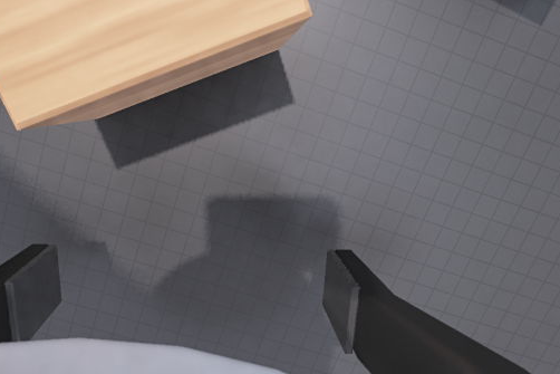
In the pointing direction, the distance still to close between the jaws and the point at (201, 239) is 0.035 m.
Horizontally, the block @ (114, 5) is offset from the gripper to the left.
